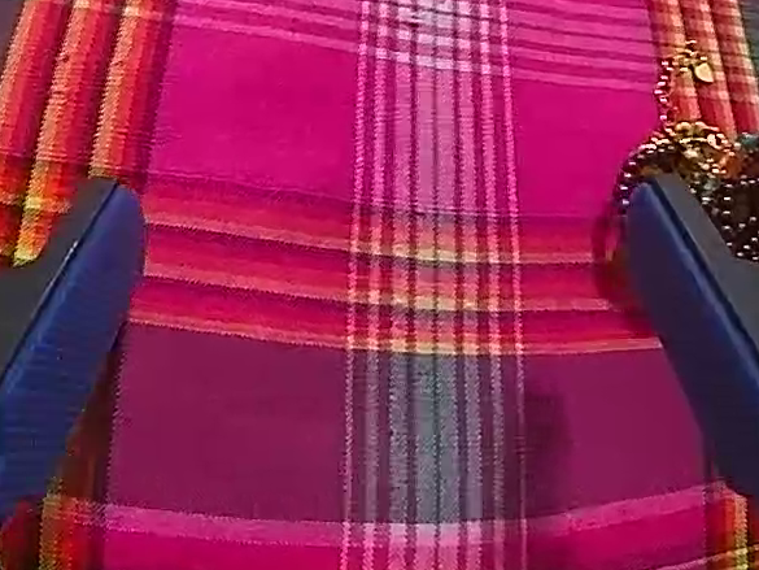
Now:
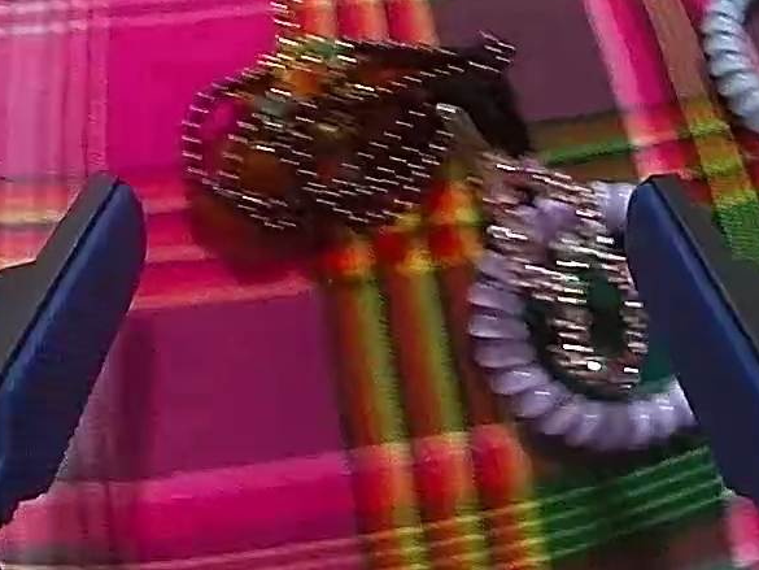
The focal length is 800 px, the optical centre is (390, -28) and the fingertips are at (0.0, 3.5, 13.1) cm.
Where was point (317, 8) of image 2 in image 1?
[687, 95]
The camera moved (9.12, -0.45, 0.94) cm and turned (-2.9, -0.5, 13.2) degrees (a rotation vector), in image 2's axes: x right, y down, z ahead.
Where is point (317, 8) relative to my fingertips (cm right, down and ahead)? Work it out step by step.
In image 1: (687, 95)
Lens distortion: large, but it has little effect on this depth
With the camera's turn undone = (687, 95) rotated by (2.9, 0.5, -13.2) degrees = (709, -17)
Disparity in x = 709 - 317 = 392 px
Pixels from centre = 709 - 390 = 319 px
Depth = (focal length · move right - pixels from centre · move ahead) / disparity = (800 · 9.12 - 319 · 0.94) / 392 = (7296 - 299.86) / 392 = 6996.14 / 392 = 17.8 cm
Right of the camera = (x - centre x) · depth / focal length = (317 - 390) · 17.8 / 800 = -1.6 cm
Down from the camera = (y - centre y) · depth / focal length = (8 - (-28)) · 17.8 / 800 = 0.8 cm
From the fingertips = (right, down, depth) - fingertips = (-1.6, 0.8, 17.8) - (0.0, 3.5, 13.1) = (-1.6, -2.7, 4.7) cm
Would closing now pinch that exact spot? no
